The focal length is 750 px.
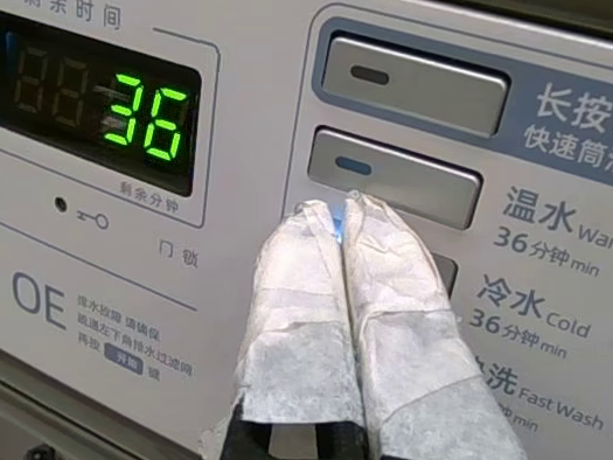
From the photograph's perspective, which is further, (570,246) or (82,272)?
(82,272)

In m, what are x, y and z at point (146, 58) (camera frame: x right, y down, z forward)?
(-0.031, -0.032, 0.142)

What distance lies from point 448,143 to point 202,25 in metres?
0.048

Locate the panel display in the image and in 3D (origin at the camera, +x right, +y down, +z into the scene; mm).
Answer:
(146, 116), at (-32, -22, 148)

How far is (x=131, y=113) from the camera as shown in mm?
149

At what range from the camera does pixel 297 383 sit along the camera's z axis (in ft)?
0.295

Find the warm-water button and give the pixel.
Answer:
[395,175]

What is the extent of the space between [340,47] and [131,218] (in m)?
0.061

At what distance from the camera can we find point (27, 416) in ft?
0.645

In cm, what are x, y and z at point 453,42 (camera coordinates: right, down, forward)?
(2.3, -2.9, 12.0)

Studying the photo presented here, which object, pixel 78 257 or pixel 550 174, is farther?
pixel 78 257

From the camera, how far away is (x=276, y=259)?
114 mm

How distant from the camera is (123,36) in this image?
143 mm

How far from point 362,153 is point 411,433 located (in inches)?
2.32

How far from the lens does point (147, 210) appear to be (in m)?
0.157

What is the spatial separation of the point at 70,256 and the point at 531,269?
4.06 inches

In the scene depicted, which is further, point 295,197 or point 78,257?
point 78,257

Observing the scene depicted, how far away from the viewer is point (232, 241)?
5.88 inches

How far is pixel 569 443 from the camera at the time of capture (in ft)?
0.445
